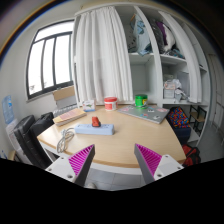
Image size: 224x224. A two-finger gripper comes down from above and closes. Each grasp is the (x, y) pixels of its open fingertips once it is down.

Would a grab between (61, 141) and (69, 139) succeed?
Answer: Yes

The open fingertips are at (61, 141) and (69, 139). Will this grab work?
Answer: Yes

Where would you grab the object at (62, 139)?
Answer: [[60, 135], [71, 138]]

